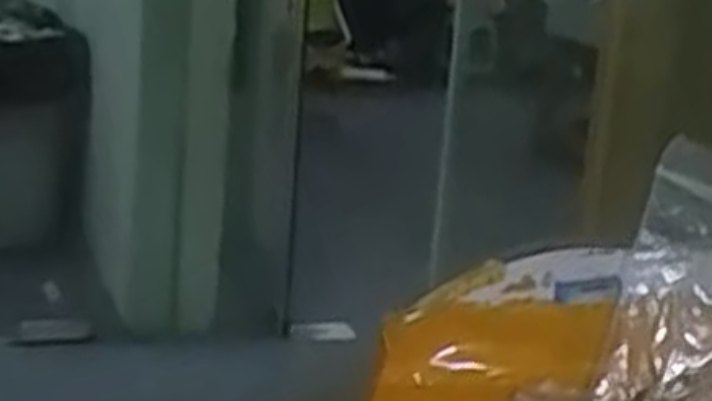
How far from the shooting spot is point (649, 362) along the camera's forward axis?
1.332ft

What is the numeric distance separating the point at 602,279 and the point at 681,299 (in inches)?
1.07

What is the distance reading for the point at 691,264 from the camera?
0.41 m

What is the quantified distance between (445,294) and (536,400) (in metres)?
0.05

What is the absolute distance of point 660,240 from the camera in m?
0.41

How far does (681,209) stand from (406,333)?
0.327ft

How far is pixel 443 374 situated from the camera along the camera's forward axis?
1.337 feet

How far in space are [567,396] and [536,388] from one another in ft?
0.04

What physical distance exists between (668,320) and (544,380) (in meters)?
0.04

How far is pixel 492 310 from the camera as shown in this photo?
40.5cm

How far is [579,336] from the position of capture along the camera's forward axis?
0.41m

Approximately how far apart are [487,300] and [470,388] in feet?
0.10

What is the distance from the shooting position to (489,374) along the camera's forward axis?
41.1cm

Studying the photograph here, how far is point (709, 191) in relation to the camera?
1.365 feet

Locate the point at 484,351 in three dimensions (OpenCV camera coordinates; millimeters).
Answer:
(42, 49, 408)

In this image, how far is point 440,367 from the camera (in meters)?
0.41

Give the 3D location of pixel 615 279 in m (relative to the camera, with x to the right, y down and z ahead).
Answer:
(0.085, 0.026, 0.411)

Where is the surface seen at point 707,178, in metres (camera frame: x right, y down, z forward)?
(0.117, -0.007, 0.416)
